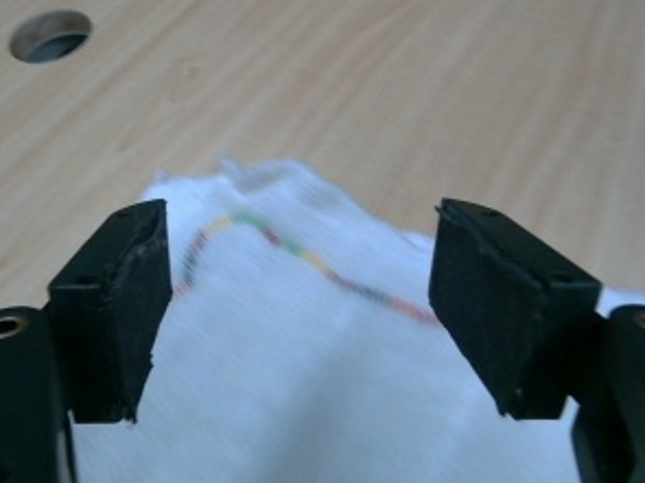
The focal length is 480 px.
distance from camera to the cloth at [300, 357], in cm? about 17 cm
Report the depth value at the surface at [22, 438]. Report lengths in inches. about 2 in
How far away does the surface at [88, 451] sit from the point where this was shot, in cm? about 15 cm
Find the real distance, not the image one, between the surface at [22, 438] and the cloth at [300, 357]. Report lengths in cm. about 13 cm
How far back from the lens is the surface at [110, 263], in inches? about 3 in
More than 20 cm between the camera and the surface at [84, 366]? no
